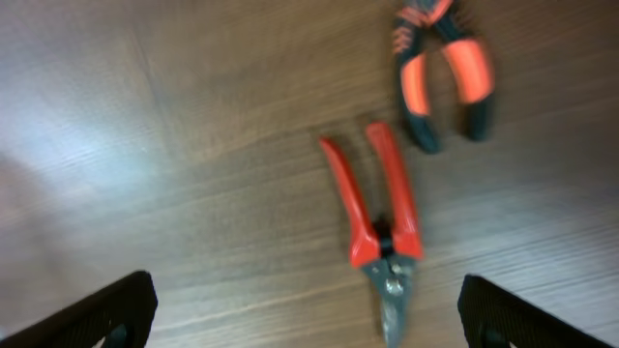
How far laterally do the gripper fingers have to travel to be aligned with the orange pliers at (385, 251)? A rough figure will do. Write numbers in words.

Right: five centimetres

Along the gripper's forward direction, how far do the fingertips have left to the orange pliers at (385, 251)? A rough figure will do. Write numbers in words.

Ten centimetres

